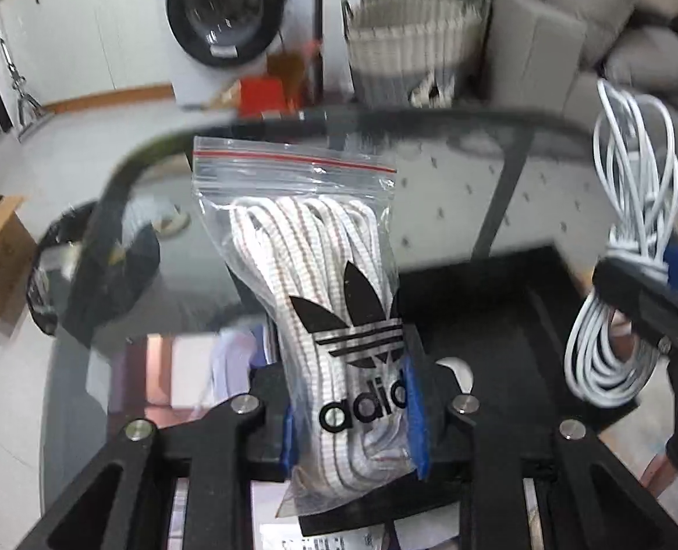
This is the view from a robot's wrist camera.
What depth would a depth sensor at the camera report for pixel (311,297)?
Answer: 95 mm
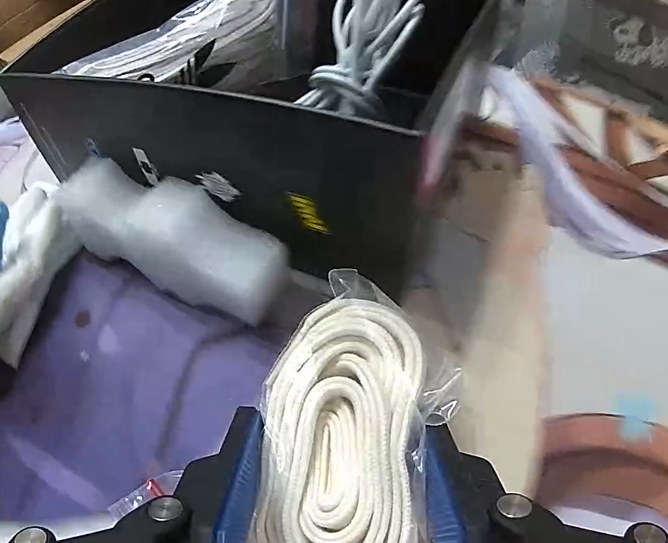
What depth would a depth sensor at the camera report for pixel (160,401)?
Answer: 141 mm
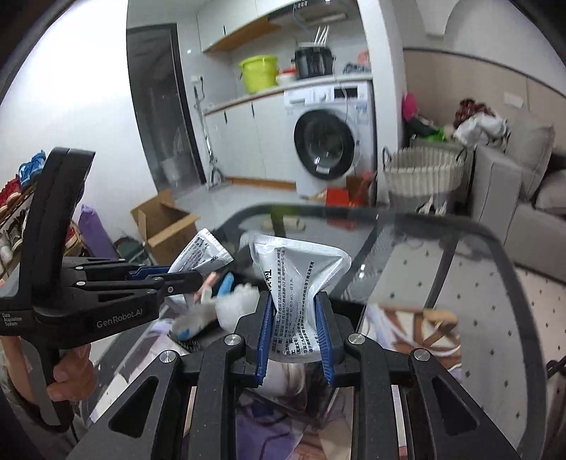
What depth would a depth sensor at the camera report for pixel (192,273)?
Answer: 170 mm
